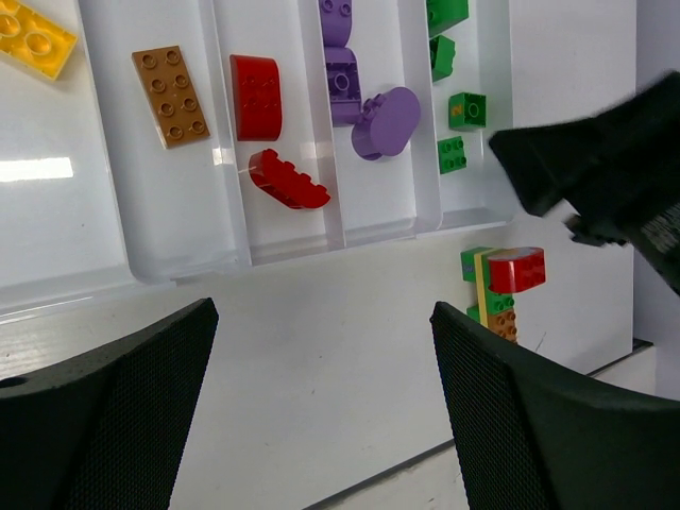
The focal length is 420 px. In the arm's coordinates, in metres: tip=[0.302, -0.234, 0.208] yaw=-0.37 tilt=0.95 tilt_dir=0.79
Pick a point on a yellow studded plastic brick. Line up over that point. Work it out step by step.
Yellow studded plastic brick: pixel (36, 41)
Spot straight below the gripper: (211, 271)
Gap right in the picture: about -0.103 m
Gap up in the picture: about 0.139 m
Picture right, in the arm's axes = (cos(yaw), sin(yaw)) = (cos(-0.37), sin(-0.37)) = (0.932, -0.362)
Picture up, in the arm's axes = (-sin(yaw), cos(yaw)) = (0.362, 0.932)
Move = gap right * picture right + gap up * picture up = -0.103 * (0.932, -0.362) + 0.139 * (0.362, 0.932) = (-0.046, 0.167) m
Target = tip + move = (0.302, -0.234) + (-0.046, 0.167) = (0.256, -0.067) m
Distance to move = sqrt((-0.046)^2 + 0.167^2) = 0.173 m
Lined up to begin with (within 0.02 m)? 0.173 >= 0.02, so no
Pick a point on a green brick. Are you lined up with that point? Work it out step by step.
Green brick: pixel (465, 106)
Spot straight below the gripper: (211, 271)
Gap right in the picture: about 0.243 m
Gap up in the picture: about 0.157 m
Picture right, in the arm's axes = (cos(yaw), sin(yaw)) = (cos(-0.37), sin(-0.37)) = (0.932, -0.362)
Picture up, in the arm's axes = (-sin(yaw), cos(yaw)) = (0.362, 0.932)
Move = gap right * picture right + gap up * picture up = 0.243 * (0.932, -0.362) + 0.157 * (0.362, 0.932) = (0.283, 0.058) m
Target = tip + move = (0.302, -0.234) + (0.283, 0.058) = (0.585, -0.176) m
Distance to move = sqrt(0.283^2 + 0.058^2) = 0.289 m
Lined up (within 0.02 m)? 0.289 >= 0.02, so no
